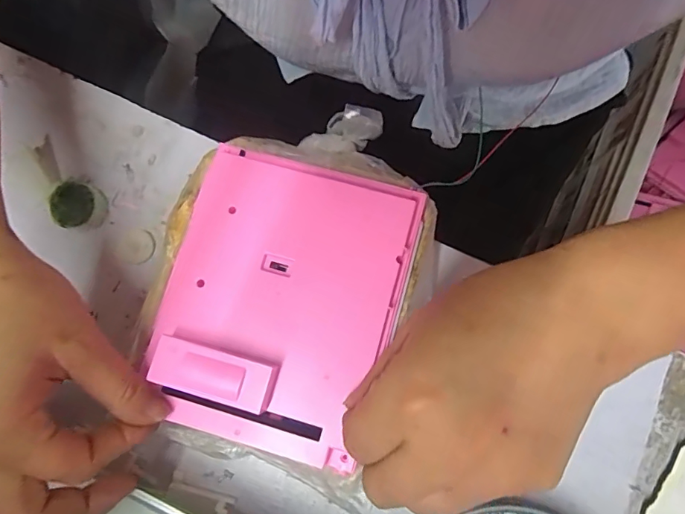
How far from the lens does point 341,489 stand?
0.859ft

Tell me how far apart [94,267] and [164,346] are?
4.74 inches

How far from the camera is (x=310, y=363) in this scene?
0.824 feet

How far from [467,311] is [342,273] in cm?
9.2

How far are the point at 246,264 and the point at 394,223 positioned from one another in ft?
0.28

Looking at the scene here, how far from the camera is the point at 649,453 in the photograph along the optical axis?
0.962 feet

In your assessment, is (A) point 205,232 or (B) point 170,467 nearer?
(A) point 205,232

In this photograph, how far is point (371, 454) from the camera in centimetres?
19.1

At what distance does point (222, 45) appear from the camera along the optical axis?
45.7 cm

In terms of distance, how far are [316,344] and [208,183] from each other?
0.12 metres

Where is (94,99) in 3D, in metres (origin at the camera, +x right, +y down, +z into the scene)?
(-0.184, -0.117, 0.351)

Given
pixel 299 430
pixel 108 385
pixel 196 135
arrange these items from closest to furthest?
pixel 108 385 < pixel 299 430 < pixel 196 135

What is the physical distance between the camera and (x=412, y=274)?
276 mm

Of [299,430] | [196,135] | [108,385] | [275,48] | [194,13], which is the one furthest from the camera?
[194,13]

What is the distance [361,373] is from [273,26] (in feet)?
0.67

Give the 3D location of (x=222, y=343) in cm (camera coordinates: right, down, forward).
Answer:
(-6.4, 4.6, 25.3)

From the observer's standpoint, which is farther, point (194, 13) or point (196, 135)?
point (194, 13)

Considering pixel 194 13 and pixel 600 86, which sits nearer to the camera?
pixel 600 86

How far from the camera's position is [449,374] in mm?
165

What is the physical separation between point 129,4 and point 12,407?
37.71 inches

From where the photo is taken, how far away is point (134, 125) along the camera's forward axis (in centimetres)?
34.5

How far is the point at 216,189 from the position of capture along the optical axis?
0.906 ft

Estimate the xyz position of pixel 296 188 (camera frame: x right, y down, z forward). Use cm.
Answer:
(-2.6, -3.9, 27.0)
